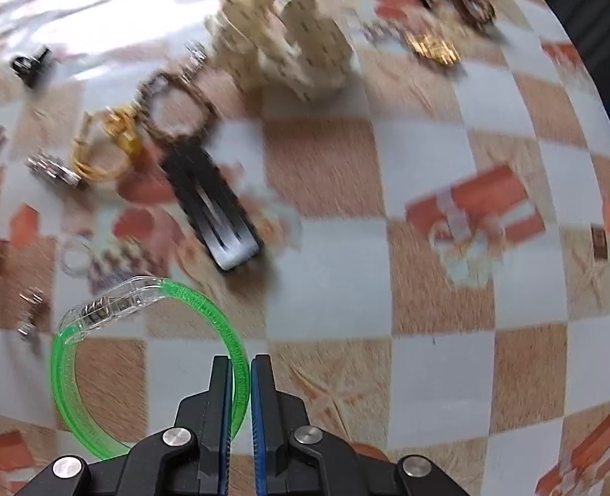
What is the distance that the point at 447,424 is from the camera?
0.197 meters

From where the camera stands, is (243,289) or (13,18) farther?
(13,18)

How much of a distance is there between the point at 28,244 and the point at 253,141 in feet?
0.609

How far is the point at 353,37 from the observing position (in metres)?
0.255

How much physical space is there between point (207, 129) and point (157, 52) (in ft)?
0.323

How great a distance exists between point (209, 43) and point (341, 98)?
117 millimetres

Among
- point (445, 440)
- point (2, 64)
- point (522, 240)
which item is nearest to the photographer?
point (445, 440)

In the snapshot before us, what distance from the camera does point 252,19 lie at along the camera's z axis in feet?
0.604

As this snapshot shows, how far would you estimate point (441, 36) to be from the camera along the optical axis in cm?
26.2

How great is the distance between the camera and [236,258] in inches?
7.81

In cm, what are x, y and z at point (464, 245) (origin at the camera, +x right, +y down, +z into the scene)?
(10.8, -0.4, 22.2)

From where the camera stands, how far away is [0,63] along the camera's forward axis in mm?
247

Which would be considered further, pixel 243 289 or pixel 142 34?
pixel 142 34

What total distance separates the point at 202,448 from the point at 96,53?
33.0 centimetres

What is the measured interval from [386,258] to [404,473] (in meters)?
0.162

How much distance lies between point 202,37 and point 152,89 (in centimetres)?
6.5

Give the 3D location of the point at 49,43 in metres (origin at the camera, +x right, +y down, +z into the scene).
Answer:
(-0.247, -0.224, 0.251)

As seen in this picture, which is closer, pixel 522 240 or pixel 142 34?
pixel 522 240

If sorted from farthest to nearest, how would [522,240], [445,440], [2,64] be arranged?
[2,64] > [522,240] > [445,440]

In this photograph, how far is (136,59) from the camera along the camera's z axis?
0.245 m

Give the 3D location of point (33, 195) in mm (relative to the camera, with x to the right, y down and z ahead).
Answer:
(-208, -47, 216)

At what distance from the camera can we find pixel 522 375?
0.206 meters

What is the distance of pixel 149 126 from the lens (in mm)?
229
